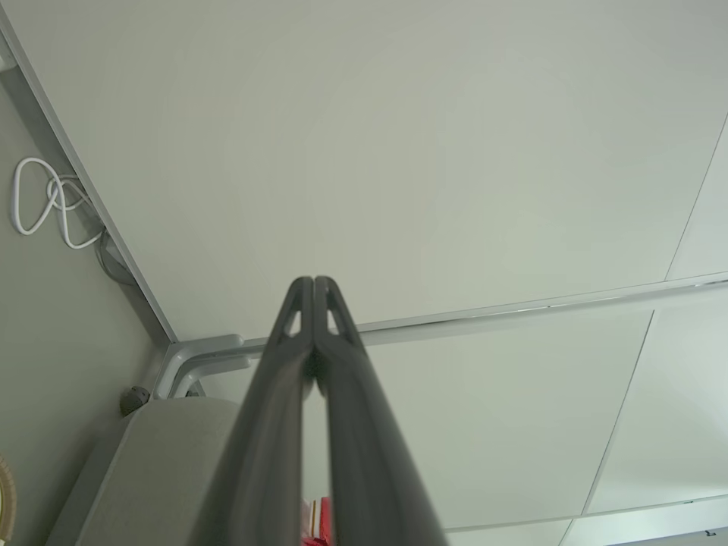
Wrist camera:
Question: From the camera's point of view, which is nearer: point [588, 51] or point [428, 471]?
Answer: Point [588, 51].

Question: How far off is point [624, 224] from whoever took this picture? (Unit: m)
Answer: 0.791 m.

Question: Which one is closer to the lens, point [441, 337] or point [629, 478], in this image?
Answer: Point [441, 337].

